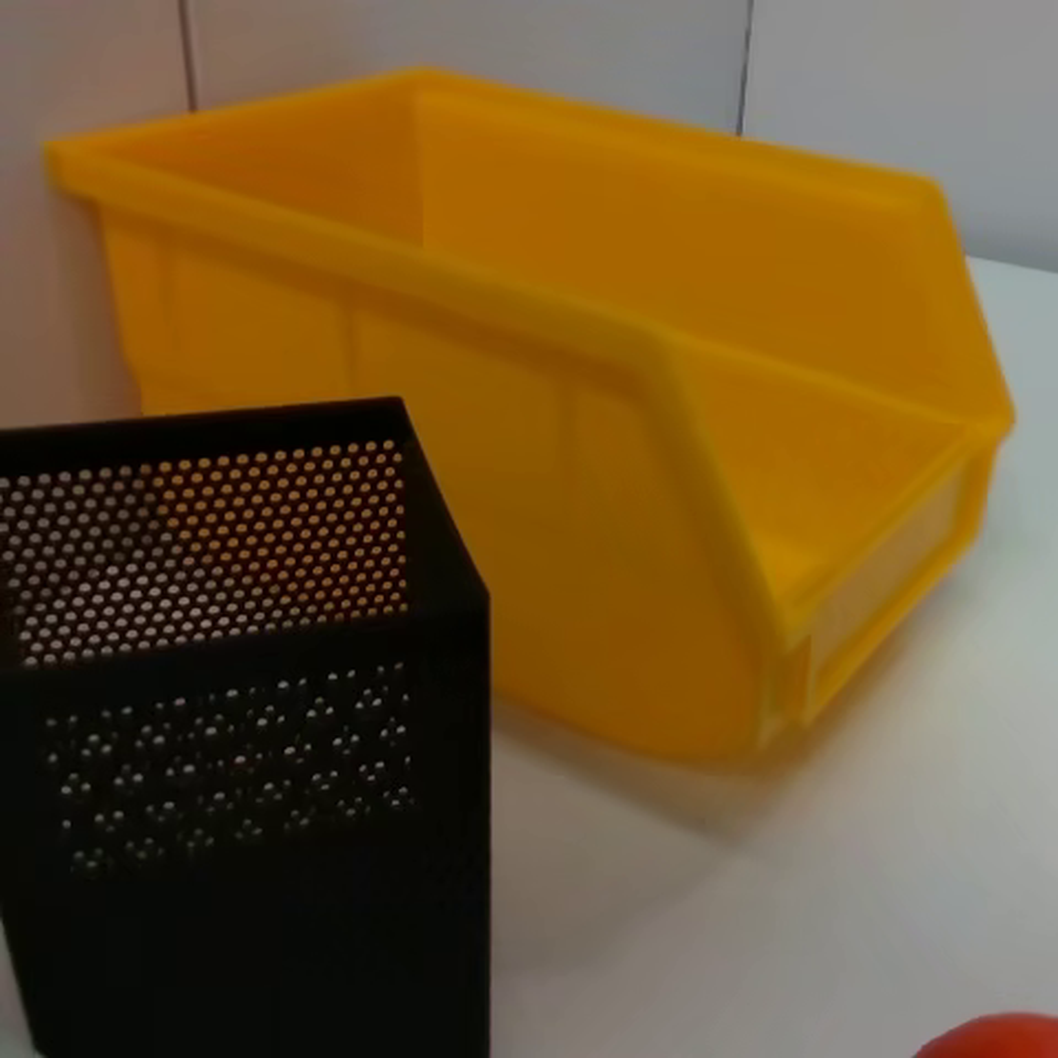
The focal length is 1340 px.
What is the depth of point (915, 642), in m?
0.389
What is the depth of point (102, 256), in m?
0.362
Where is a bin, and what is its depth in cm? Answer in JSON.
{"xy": [732, 353], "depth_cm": 40.9}
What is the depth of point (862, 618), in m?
0.325
